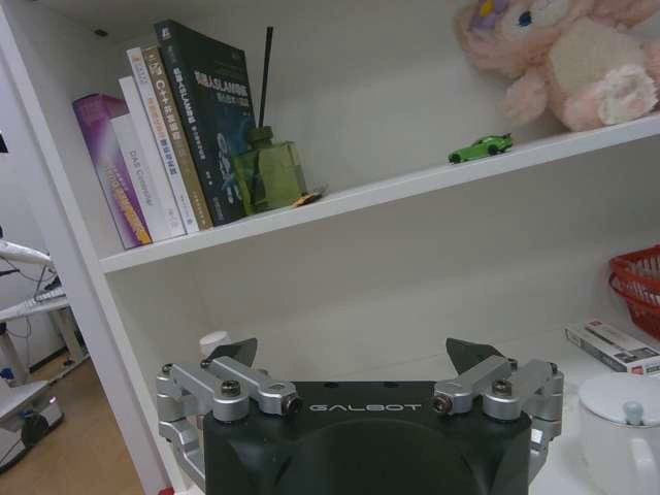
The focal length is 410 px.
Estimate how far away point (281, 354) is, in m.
0.773
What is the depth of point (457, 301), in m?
0.731
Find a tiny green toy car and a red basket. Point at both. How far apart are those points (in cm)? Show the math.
Tiny green toy car: pixel (491, 144), depth ≈ 50.1 cm
Red basket: pixel (637, 294), depth ≈ 61.4 cm
Difference in the image plane ≈ 33.3 cm
Depth difference = 61.4 − 50.1 = 11.3 cm
Straight-line distance = √(difference in the image plane² + depth difference²) = √(33.3² + 11.3²) = 35.2 cm
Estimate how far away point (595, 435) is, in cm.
39.2
